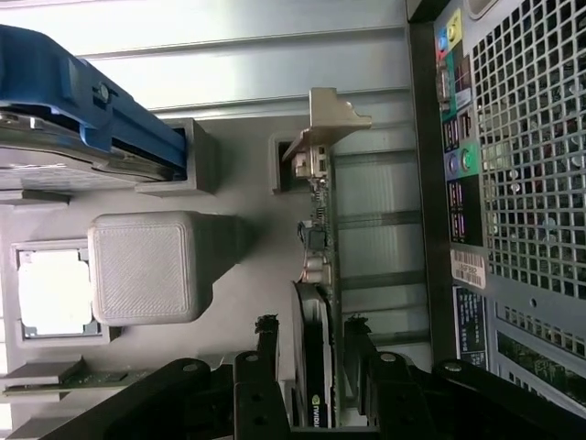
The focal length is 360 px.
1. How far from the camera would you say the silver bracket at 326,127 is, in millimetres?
Roughly 112 mm from the viewpoint.
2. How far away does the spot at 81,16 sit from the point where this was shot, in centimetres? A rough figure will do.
Estimated at 23 cm.
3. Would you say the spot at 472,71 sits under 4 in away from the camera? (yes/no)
No
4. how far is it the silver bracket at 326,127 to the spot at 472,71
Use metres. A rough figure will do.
0.11 m
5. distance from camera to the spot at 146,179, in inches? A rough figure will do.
Maybe 7 in.
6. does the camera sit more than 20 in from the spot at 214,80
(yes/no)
No
